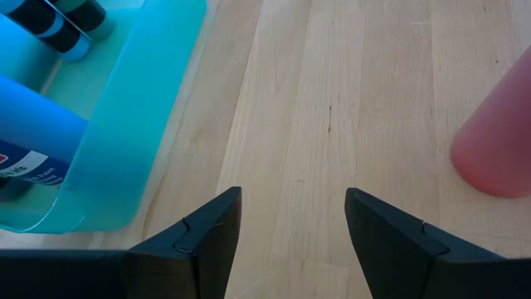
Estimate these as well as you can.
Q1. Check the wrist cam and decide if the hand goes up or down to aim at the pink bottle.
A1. Up.

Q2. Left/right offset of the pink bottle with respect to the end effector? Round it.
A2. Right by 0.09 meters.

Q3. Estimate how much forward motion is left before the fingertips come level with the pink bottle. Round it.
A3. 0.02 meters.

